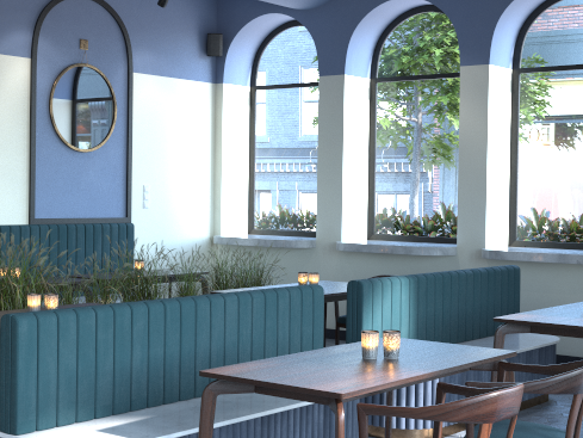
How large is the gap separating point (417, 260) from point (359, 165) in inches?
51.9

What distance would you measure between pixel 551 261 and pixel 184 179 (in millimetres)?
4133

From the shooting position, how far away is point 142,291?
803 cm

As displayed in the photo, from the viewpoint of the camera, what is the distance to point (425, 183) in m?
10.7

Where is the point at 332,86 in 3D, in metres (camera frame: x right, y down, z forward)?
(0.41, -1.35, 10.78)

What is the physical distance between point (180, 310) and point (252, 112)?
7097mm

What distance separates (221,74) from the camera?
11.7 m

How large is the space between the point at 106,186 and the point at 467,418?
23.7ft

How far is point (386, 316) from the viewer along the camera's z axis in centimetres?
663

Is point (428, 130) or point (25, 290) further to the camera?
point (428, 130)

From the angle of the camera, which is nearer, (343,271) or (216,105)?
(343,271)

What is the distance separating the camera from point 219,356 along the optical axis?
5353mm

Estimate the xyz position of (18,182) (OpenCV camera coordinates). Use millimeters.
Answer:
(-2496, -338, 9572)

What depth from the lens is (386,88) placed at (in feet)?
36.0

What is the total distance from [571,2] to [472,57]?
40.1 inches

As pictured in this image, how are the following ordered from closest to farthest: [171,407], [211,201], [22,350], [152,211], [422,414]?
[422,414], [22,350], [171,407], [152,211], [211,201]

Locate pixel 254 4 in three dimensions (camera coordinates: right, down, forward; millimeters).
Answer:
(-401, -2313, 11377)

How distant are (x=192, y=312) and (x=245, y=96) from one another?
7.03 meters

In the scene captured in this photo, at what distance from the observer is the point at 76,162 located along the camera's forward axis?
10.1 metres

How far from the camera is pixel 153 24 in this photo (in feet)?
35.8

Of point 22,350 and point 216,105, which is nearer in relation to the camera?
point 22,350

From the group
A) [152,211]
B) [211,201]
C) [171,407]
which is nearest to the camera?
[171,407]

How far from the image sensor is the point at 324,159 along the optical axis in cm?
1084
